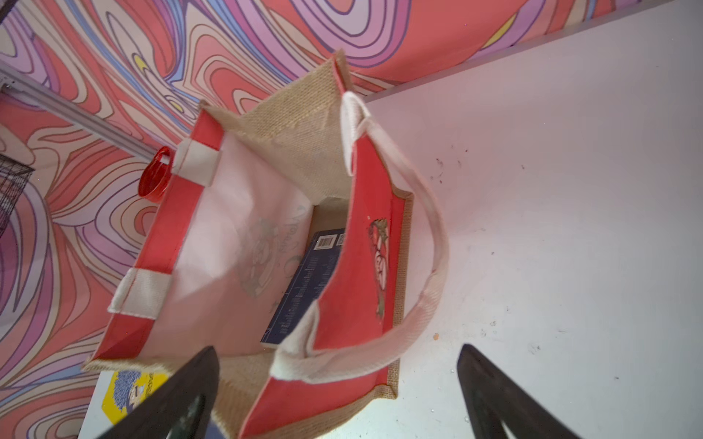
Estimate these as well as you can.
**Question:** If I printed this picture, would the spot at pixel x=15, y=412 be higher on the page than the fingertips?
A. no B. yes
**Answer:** A

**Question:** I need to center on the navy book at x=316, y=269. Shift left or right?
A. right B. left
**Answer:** B

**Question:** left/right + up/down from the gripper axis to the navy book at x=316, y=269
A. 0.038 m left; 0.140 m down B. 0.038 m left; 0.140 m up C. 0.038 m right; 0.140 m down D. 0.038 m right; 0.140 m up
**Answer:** A

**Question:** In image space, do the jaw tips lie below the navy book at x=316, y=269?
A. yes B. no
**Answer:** A

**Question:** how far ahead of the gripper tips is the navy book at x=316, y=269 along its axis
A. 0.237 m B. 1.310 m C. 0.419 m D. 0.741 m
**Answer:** A

